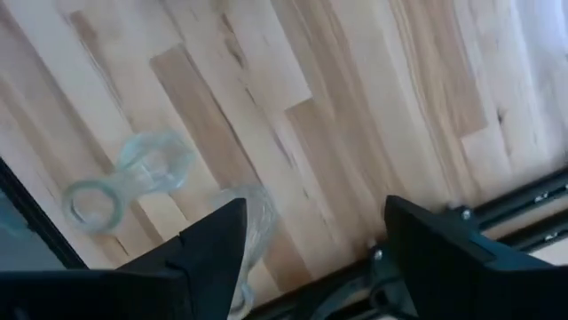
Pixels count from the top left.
What's the difference between how far the surface at <23, 151> is and how far the surface at <434, 281> is from the camera?
Answer:
21.8 cm.
what is distance of the surface at <357, 119> to the camera
Answer:
30.7 cm.
What distance is there between the surface at <311, 185> and the surface at <272, 238>?
Answer:
7.9 cm.
In three-dimensional space, how far apart are the surface at <376, 18> and the surface at <442, 131>?
Answer:
14.0 cm.
